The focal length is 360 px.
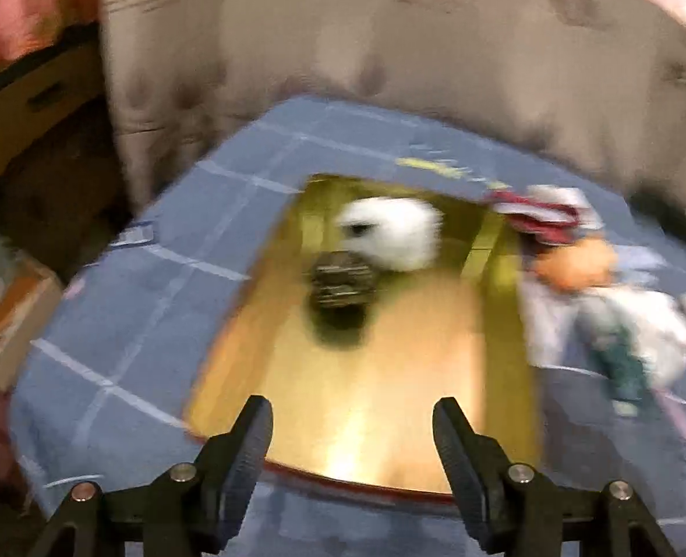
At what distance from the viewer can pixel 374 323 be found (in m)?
0.252

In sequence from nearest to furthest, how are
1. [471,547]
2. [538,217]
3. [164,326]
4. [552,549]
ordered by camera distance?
[552,549] → [471,547] → [164,326] → [538,217]

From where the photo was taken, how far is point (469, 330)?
25.5 centimetres

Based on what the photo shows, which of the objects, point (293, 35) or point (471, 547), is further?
point (293, 35)

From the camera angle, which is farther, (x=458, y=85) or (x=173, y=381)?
(x=458, y=85)

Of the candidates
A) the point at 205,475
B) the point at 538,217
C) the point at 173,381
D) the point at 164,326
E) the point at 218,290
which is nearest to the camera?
the point at 205,475

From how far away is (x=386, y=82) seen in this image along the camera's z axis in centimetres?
51.5

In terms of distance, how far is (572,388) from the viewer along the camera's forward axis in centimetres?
22.7

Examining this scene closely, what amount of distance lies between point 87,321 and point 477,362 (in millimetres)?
298

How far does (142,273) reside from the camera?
265mm

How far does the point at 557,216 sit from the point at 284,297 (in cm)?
27.7

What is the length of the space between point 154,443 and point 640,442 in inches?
14.05

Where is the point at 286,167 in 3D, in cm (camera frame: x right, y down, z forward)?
(-6.4, -12.8, 39.3)

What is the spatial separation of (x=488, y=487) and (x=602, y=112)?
607 millimetres

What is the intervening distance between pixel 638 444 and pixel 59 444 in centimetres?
43.0

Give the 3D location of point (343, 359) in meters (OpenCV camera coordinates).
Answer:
(0.000, 0.053, 0.230)

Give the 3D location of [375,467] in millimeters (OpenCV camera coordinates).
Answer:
(18, 107, 183)

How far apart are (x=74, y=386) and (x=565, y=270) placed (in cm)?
39.5

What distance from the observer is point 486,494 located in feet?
0.215

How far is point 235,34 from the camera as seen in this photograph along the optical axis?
18.48 inches

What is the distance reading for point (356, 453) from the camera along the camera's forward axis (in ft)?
0.617

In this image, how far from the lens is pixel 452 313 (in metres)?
0.264

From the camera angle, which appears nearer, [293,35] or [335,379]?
[335,379]
